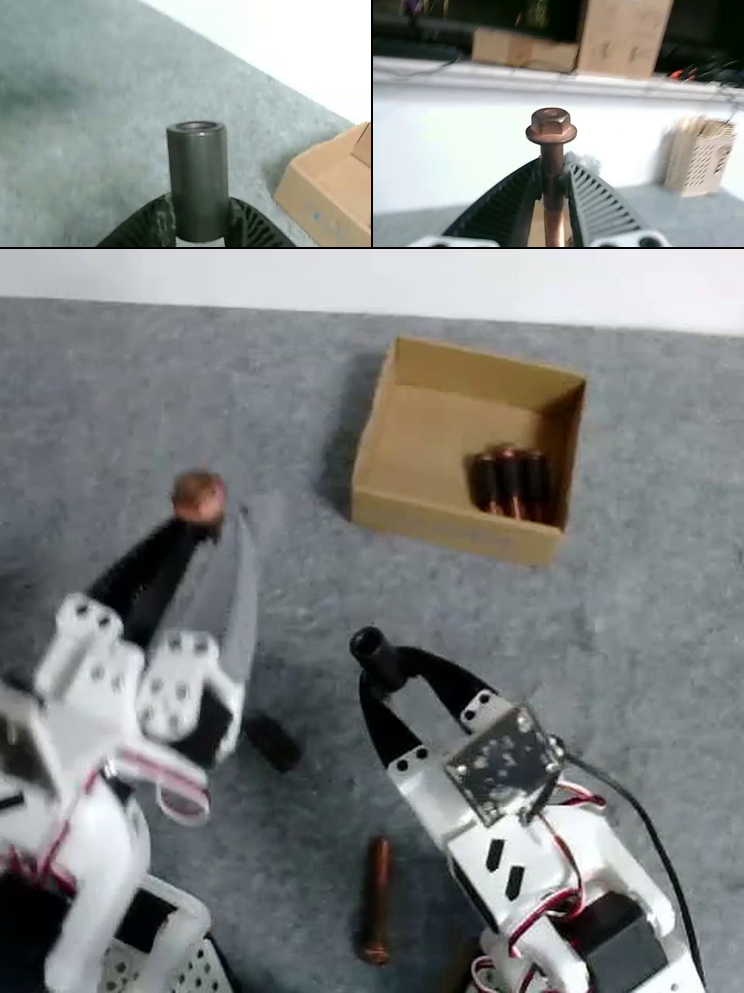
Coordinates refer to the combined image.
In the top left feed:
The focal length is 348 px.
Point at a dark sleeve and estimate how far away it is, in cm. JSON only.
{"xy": [197, 182], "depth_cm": 11.3}
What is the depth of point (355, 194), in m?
0.369
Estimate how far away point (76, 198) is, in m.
0.292
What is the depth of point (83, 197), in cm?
29.5
